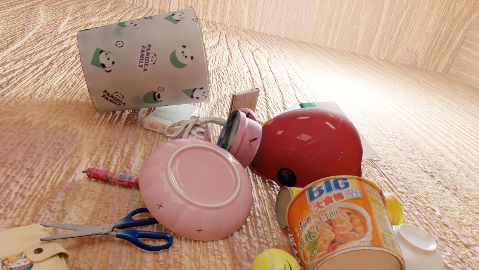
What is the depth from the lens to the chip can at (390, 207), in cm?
59.7
